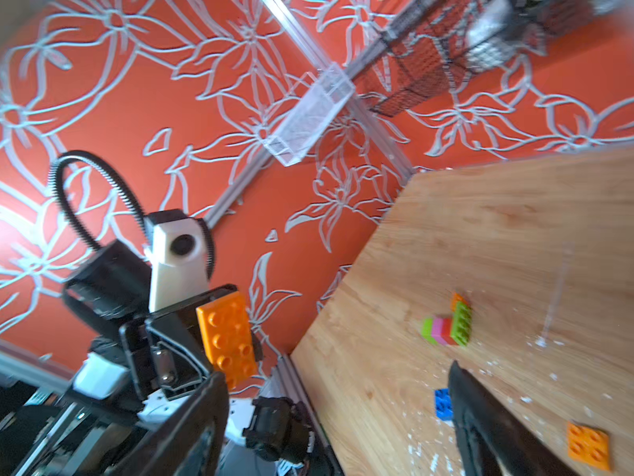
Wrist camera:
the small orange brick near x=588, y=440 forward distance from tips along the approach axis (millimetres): 103
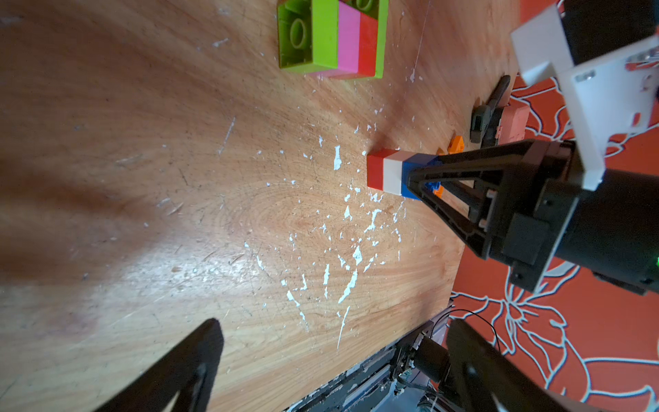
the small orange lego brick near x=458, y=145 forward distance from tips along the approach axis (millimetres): 319
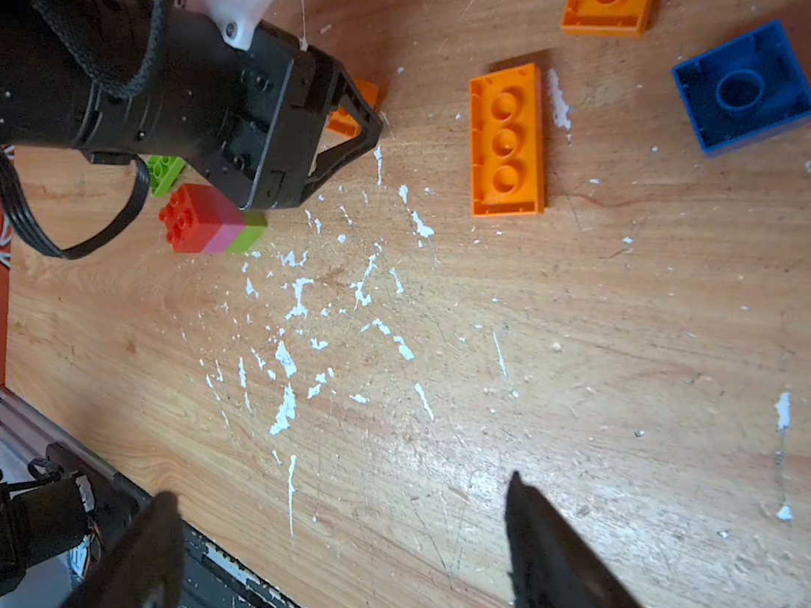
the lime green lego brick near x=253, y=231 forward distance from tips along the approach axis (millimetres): 253
